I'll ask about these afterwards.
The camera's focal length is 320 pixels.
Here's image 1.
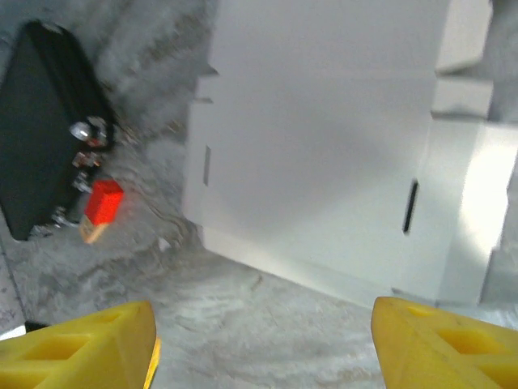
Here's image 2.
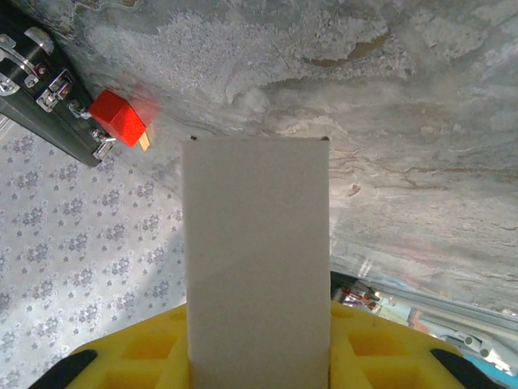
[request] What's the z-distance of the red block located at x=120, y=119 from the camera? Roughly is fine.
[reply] 13 inches
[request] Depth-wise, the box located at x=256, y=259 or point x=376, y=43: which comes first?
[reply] the box located at x=256, y=259
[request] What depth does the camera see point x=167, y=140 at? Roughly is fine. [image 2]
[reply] 15 inches
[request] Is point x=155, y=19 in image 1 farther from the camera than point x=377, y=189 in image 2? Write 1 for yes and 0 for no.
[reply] 1
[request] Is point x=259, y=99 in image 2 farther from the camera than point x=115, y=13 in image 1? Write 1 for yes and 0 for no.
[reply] 0
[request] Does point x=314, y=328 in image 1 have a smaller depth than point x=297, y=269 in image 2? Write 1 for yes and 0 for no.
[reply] 0
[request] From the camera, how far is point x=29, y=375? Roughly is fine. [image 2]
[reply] 28 inches
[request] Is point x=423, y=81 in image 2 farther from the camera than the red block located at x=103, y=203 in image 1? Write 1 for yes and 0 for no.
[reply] 0
